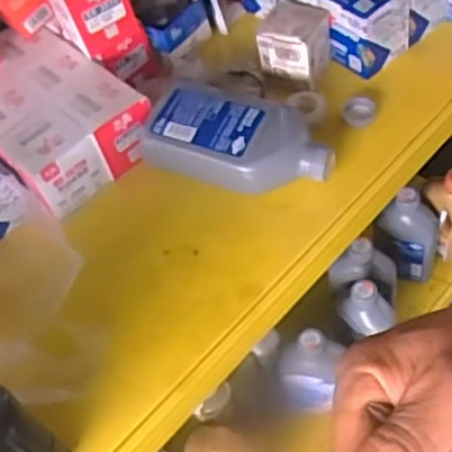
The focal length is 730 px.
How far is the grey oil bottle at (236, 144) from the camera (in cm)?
85.3
